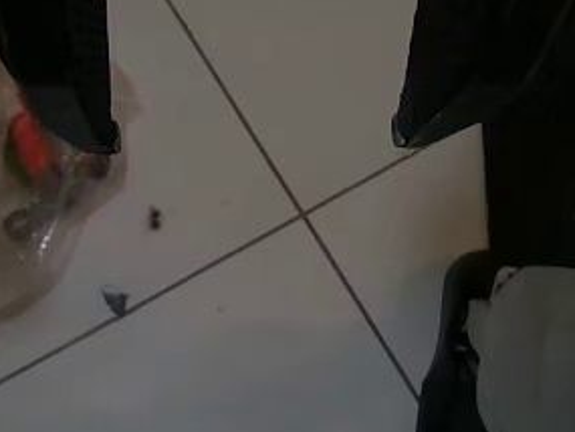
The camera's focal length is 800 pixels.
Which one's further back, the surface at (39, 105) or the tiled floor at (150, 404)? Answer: That's the tiled floor at (150, 404).
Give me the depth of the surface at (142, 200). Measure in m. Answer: Looks like 0.602 m.
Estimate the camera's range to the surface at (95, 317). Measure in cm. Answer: That's 57.3 cm.
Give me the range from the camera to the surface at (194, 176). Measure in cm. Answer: Maybe 61.4 cm.
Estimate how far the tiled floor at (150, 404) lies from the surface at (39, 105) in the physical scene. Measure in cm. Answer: They're about 50.3 cm apart.
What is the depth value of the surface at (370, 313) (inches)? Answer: Roughly 23.8 in.
